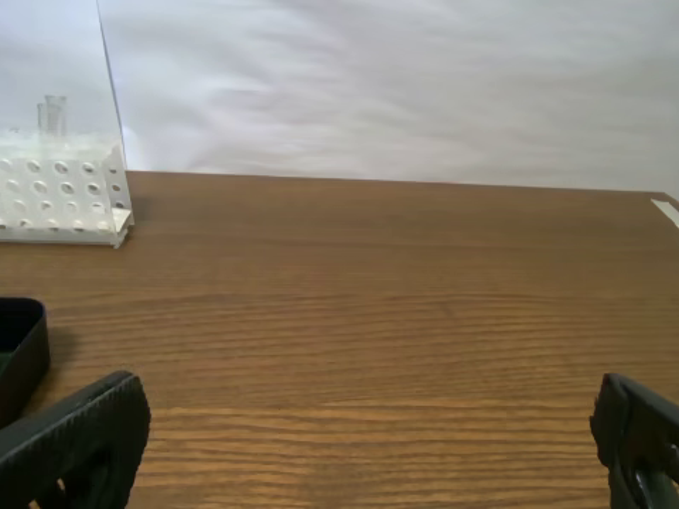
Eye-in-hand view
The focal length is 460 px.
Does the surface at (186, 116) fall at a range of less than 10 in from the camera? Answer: Nope.
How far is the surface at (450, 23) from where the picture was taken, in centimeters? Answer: 53.5 cm.
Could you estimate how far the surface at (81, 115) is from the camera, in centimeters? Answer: 57.5 cm.
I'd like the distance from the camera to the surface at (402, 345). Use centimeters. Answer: 36.6 cm.
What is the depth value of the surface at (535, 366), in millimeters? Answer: 354 mm.
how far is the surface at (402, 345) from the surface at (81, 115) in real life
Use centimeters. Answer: 48.0 cm.
